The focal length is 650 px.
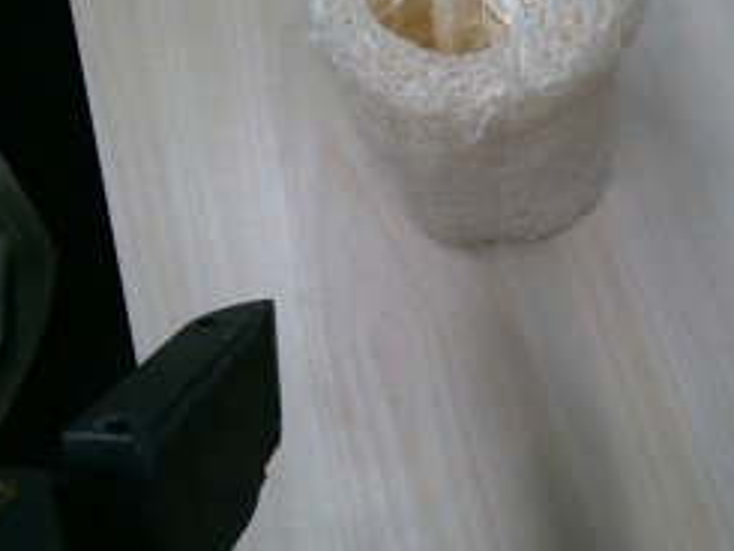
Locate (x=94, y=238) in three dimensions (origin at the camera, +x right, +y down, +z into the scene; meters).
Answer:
(-0.128, -0.018, 0.333)

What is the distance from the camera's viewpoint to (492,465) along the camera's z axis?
163mm

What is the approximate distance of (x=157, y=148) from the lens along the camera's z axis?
0.210 metres

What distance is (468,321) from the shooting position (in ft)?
0.566

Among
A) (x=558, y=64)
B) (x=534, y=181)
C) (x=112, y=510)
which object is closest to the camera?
(x=112, y=510)

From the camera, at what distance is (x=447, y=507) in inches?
6.46

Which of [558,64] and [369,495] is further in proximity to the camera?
[369,495]

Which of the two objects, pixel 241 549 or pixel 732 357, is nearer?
pixel 732 357

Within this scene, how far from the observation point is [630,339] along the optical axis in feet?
0.524

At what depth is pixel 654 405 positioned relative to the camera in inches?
6.10

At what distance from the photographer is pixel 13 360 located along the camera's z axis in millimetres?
315

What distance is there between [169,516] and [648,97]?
0.523ft

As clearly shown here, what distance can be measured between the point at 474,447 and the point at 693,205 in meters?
0.086

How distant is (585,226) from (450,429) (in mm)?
65

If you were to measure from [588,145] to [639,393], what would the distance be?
6.5cm

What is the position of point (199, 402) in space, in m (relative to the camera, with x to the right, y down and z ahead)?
(-0.018, 0.014, 0.076)

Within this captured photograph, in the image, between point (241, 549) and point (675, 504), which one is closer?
point (675, 504)

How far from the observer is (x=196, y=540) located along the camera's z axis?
0.075 meters

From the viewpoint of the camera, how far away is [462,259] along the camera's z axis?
0.177 meters

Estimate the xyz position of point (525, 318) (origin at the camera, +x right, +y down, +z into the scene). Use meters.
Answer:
(0.042, 0.011, 0.168)

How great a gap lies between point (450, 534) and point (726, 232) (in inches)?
4.16

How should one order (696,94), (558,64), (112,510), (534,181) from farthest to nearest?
(696,94)
(534,181)
(558,64)
(112,510)

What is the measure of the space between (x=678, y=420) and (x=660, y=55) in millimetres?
100
